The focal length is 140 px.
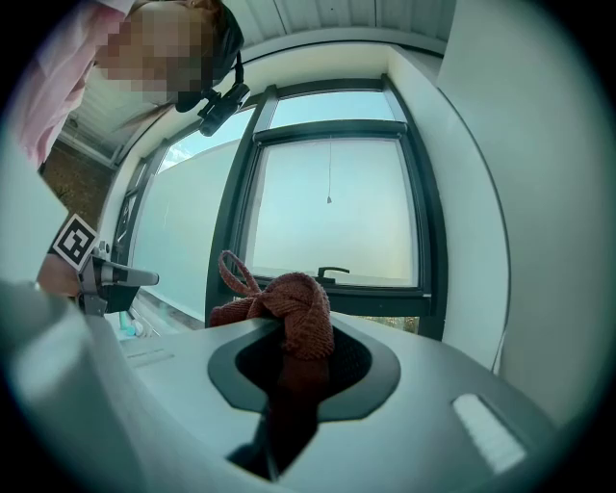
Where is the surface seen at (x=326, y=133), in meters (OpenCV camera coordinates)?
(0.101, -0.554, 0.644)

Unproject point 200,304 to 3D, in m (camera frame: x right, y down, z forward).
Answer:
(-0.634, 0.379, 0.714)

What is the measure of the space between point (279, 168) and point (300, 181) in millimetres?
163

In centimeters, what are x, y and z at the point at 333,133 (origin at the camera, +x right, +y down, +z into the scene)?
(13.5, -55.1, 63.8)

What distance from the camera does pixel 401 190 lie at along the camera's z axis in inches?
23.35

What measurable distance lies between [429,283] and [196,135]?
218.2 cm

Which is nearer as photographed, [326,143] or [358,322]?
[358,322]

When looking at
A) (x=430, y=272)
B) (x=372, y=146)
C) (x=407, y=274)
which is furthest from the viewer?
(x=372, y=146)

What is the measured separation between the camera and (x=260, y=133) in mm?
711

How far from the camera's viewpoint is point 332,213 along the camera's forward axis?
0.643m

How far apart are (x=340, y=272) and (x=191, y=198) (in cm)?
113.4

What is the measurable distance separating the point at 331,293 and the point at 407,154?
70.8 centimetres

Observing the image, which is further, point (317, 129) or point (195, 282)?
point (195, 282)

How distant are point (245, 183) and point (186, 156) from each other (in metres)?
1.099

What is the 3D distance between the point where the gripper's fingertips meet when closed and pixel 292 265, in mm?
536

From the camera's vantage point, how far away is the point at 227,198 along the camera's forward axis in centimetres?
65.0

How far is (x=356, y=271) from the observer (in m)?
0.574

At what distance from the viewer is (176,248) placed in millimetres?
845

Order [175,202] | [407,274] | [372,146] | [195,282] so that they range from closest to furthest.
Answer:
[407,274] < [372,146] < [195,282] < [175,202]

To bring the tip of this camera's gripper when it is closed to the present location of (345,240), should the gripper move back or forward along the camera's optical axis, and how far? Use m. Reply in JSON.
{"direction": "forward", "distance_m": 0.502}

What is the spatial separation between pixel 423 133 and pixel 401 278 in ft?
2.226

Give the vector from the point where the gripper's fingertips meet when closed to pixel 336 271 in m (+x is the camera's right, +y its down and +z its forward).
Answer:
(0.125, 0.067, 0.466)

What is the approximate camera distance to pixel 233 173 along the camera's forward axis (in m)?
0.677

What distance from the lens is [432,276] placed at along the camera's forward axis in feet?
1.411

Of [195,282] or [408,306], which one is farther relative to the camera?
[195,282]

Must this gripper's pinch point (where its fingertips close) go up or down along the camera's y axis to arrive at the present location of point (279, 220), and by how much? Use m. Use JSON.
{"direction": "up", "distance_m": 0.151}

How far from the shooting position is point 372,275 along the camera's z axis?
1.832ft
